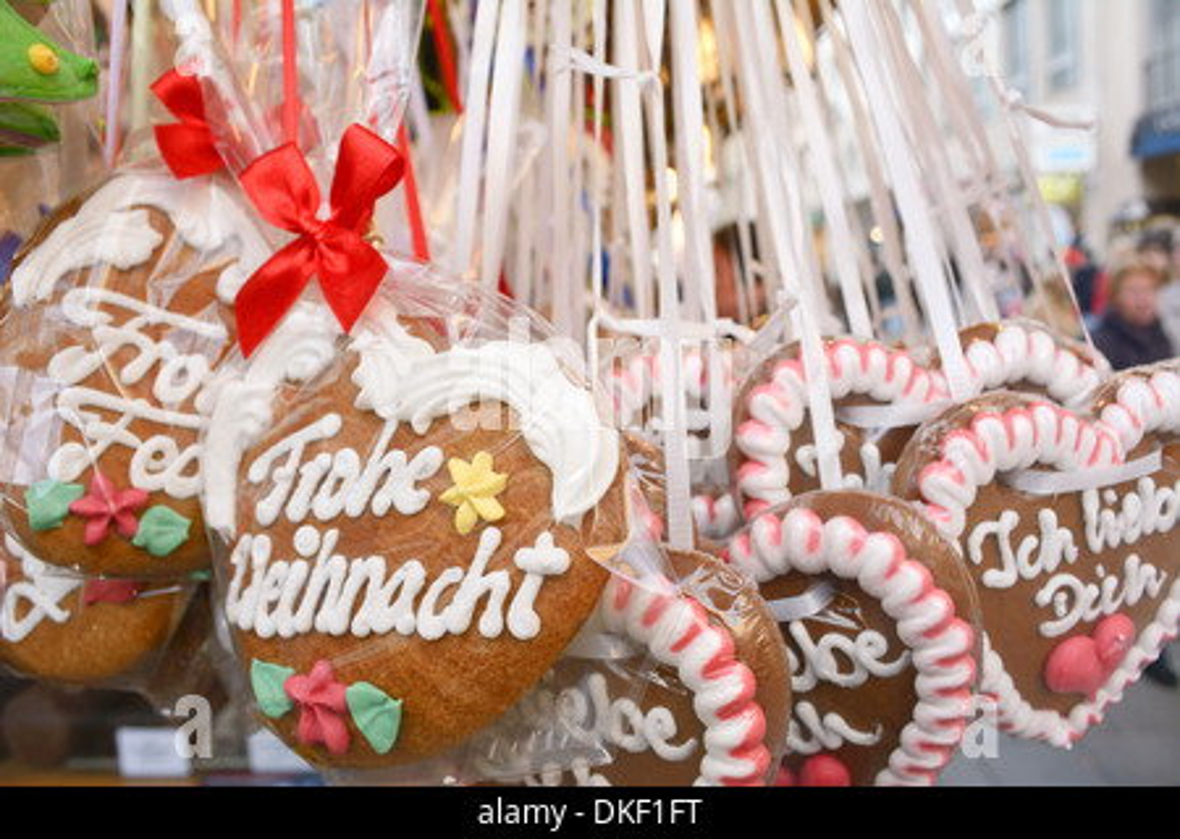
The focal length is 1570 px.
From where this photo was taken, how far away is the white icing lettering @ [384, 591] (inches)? 17.5 in
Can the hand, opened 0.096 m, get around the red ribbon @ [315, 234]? Yes
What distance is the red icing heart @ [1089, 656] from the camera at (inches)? 20.5 in
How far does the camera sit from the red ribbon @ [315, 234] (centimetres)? 46.9 cm
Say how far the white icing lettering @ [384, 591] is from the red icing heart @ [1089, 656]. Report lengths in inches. 9.4 in
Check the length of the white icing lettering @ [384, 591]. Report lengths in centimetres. 9.5 cm
